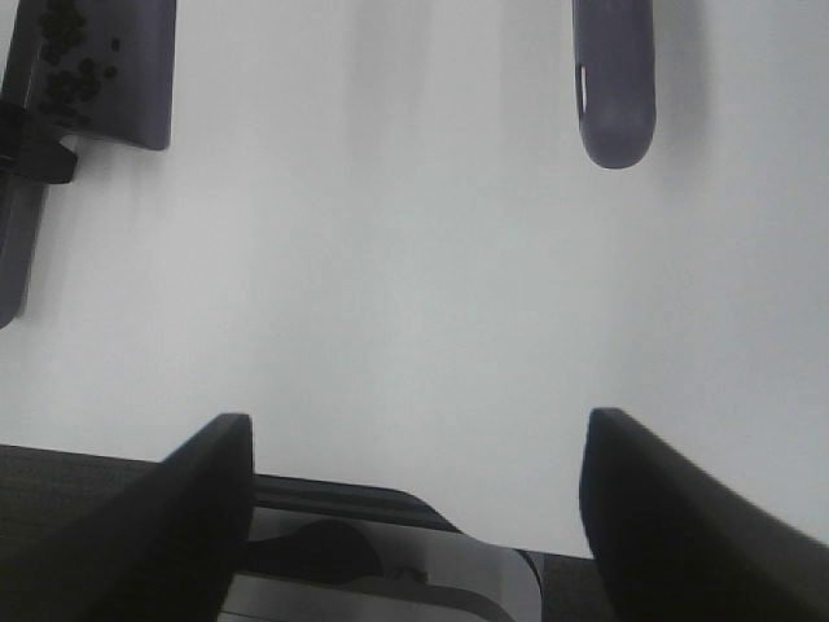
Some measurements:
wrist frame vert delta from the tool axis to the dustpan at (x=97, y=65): 0.055 m up
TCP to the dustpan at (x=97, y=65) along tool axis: 0.375 m
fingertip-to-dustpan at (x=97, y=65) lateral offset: 0.209 m left
